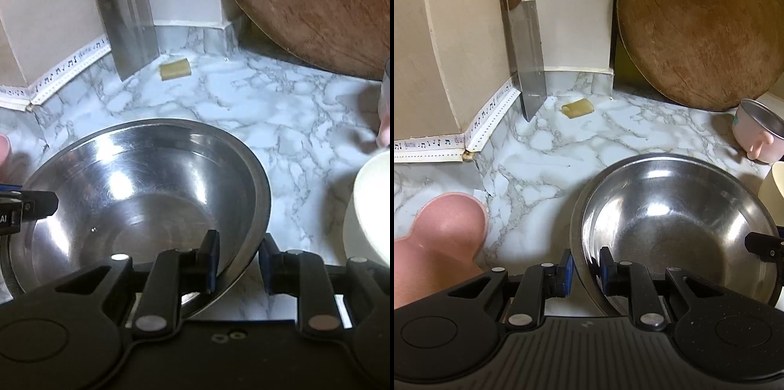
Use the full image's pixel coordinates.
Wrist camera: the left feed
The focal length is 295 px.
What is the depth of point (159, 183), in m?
0.224
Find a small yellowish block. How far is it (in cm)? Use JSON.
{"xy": [176, 70], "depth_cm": 40.8}
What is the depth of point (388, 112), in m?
0.229
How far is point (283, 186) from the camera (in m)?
0.266
